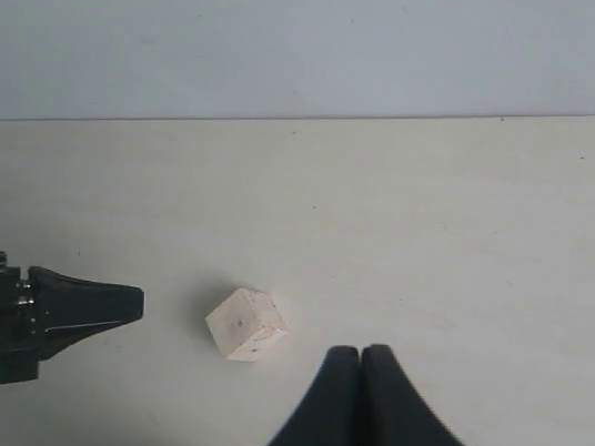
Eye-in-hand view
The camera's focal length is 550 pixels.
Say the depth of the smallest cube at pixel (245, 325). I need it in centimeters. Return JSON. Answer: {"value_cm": 44.1}
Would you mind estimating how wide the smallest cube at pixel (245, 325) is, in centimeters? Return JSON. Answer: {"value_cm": 5.7}
